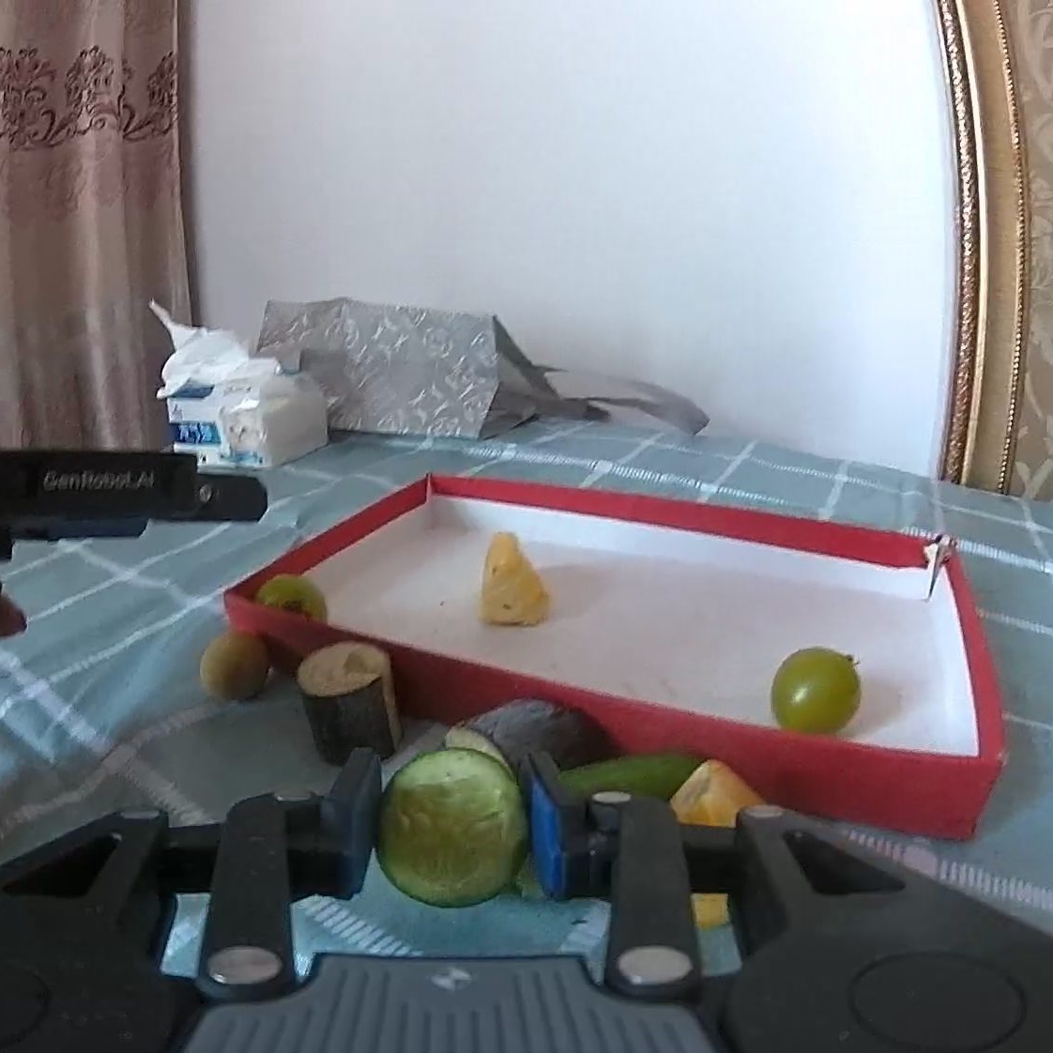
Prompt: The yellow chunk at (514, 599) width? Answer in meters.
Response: 0.027 meters

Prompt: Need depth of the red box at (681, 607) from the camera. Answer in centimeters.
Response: 33.6 centimeters

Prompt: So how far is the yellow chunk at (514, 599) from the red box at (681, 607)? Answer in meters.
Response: 0.087 meters

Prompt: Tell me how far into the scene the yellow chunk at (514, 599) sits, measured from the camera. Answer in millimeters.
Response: 320 millimeters

